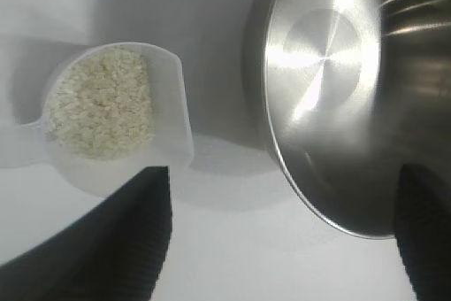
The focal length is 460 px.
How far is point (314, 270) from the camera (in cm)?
38.0
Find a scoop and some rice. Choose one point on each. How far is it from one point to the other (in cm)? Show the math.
Scoop: at (26, 145), depth ≈ 25.0 cm
Rice: at (101, 119), depth ≈ 23.5 cm
Difference across the image ≈ 4.9 cm
Depth difference = 25.0 - 23.5 = 1.5 cm
Distance = sqrt(difference across the image^2 + depth difference^2) = sqrt(4.9^2 + 1.5^2) = 5.1 cm
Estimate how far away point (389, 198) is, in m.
0.308
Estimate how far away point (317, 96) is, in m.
0.337
